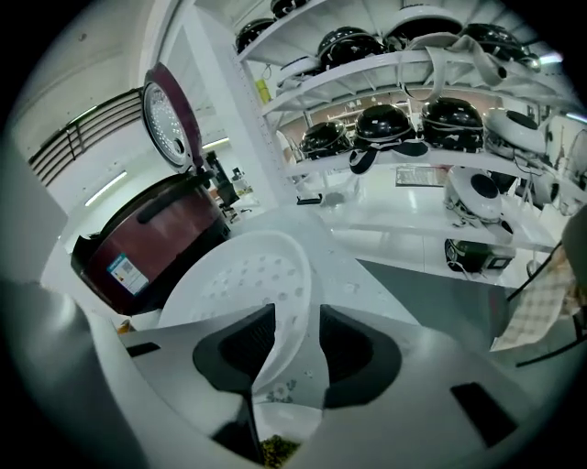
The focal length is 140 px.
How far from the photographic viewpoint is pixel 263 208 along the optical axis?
111.0 centimetres

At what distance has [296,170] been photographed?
88.2 cm

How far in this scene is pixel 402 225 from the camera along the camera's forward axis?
0.696 meters

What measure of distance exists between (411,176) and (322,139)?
3.419 feet

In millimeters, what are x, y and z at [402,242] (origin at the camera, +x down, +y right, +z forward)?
(21, 965, 1091)

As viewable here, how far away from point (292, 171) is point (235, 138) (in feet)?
1.484

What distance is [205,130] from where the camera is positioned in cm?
334.7

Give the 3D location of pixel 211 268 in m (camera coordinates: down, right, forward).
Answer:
(0.042, -0.122, 0.179)

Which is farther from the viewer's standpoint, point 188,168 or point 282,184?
point 282,184

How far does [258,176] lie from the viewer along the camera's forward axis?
889 millimetres

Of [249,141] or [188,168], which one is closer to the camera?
[188,168]

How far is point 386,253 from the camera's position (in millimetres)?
1082

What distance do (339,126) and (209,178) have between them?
100.5 cm

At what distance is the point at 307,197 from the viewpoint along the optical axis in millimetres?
811

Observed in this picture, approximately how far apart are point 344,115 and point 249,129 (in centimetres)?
530.5

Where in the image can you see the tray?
[239,280]

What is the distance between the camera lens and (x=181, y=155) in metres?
0.266

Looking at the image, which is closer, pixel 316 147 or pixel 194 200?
pixel 194 200
